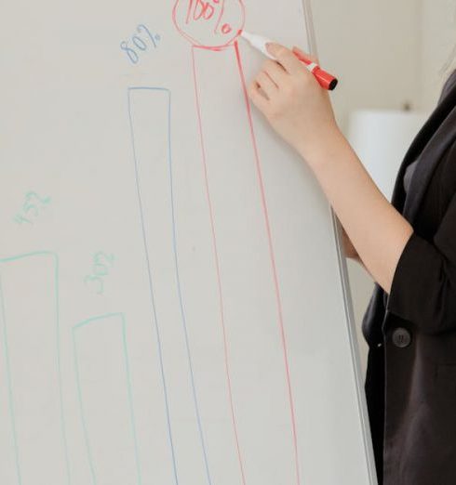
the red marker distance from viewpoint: 1.44 metres
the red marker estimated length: 0.13 metres
